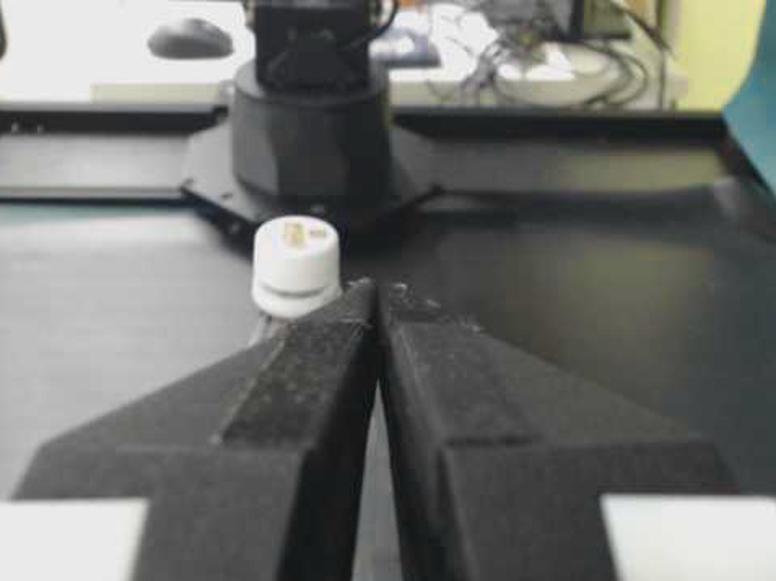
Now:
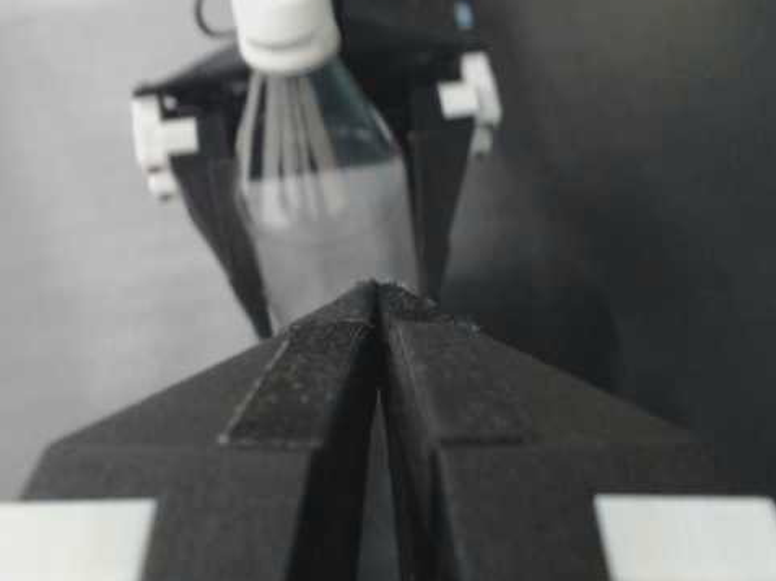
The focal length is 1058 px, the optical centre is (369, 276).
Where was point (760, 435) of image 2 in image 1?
out of view
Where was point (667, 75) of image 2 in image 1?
[620, 384]
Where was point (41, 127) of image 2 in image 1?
[24, 348]
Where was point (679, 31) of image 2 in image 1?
[632, 349]
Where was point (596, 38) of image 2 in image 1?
[557, 343]
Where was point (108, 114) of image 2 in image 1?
[91, 345]
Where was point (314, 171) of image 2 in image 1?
hidden
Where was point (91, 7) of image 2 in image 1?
[93, 251]
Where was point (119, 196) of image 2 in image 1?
[88, 419]
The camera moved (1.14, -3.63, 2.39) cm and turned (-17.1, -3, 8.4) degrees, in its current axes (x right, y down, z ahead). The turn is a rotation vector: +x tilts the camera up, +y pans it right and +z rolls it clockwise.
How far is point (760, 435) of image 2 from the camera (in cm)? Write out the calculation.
In image 1: out of view, so can't triangulate
Estimated depth: about 43.6 cm
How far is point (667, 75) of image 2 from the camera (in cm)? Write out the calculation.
In image 1: (620, 384)
Lens distortion: small
Without the rotation = (620, 384) rotated by (17.1, 3, -8.4) degrees = (675, 22)
Shift in y = 22 - 75 = -53 px
Pixels from centre = 22 - 276 = -254 px
Depth = (focal length * move down - pixels from centre * move ahead) / shift = (1058 * (-3.63) - (-254) * 2.39) / (-53) = (-3840.54 - (-607.06)) / (-53) = -3233.48 / (-53) = 61.0 cm
